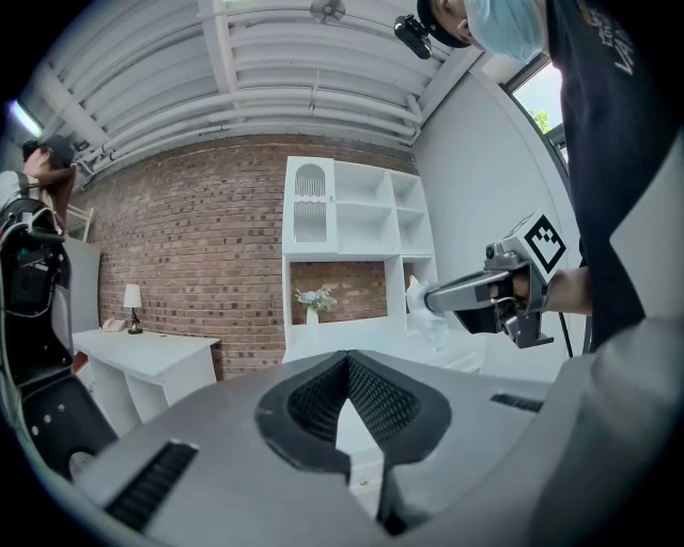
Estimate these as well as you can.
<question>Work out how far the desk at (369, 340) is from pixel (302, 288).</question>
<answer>I get 23.0 inches.</answer>
